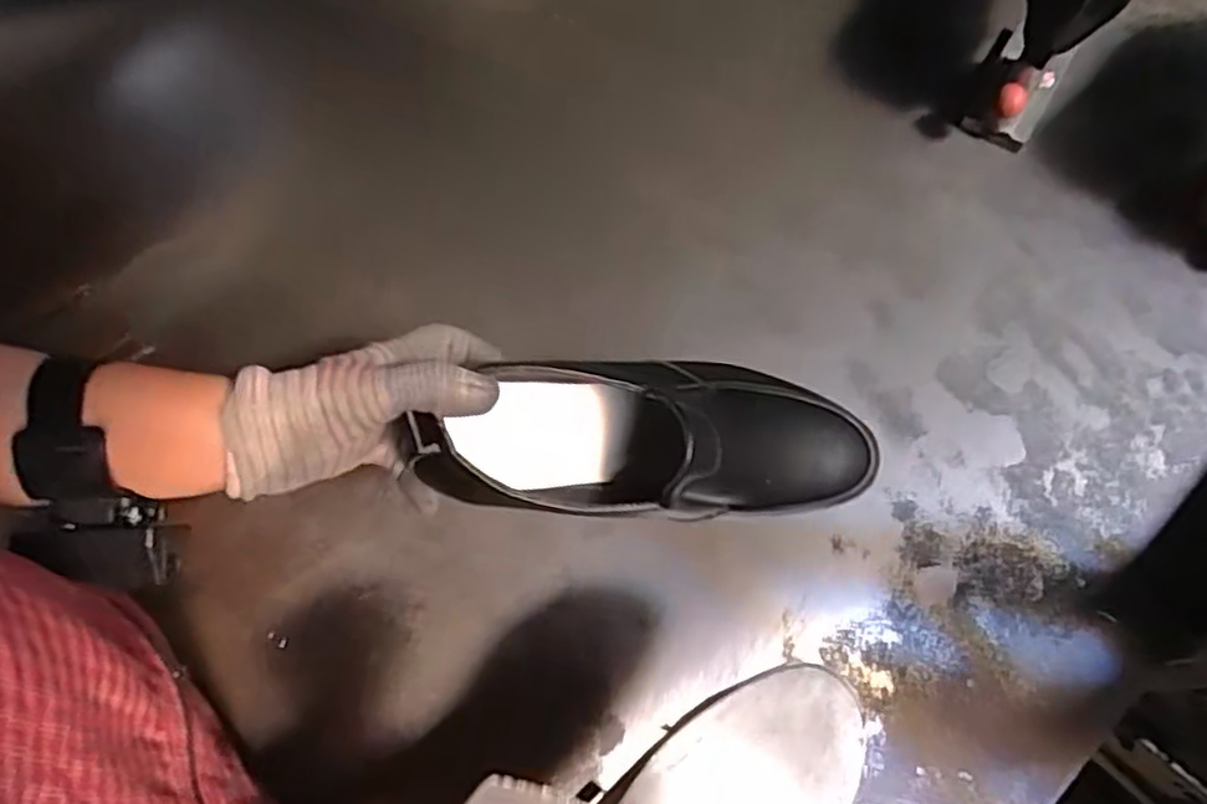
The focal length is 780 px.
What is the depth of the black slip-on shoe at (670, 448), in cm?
45.1
